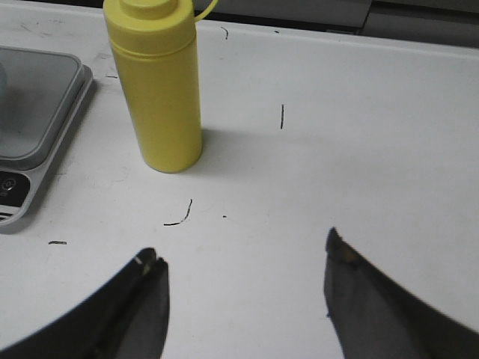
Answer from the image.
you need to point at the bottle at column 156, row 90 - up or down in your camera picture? up
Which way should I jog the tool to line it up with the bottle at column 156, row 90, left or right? left
